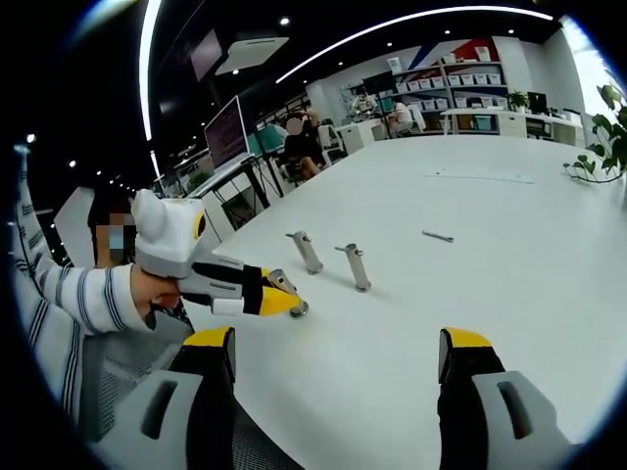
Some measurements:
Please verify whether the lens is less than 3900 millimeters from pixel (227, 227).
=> Yes.
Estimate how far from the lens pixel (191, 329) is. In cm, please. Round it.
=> Around 29 centimeters.
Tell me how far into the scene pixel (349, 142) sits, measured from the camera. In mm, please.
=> Around 3353 millimeters.
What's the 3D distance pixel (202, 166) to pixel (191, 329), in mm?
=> Around 5602 millimeters.
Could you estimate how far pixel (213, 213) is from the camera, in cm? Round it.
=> Around 180 centimeters.
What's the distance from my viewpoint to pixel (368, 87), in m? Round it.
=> Around 3.14 meters.
